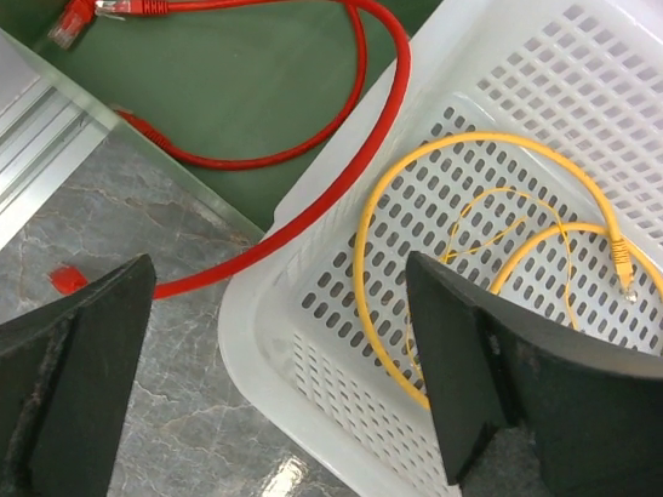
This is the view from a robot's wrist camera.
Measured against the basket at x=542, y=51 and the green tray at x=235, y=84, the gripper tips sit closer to the green tray.
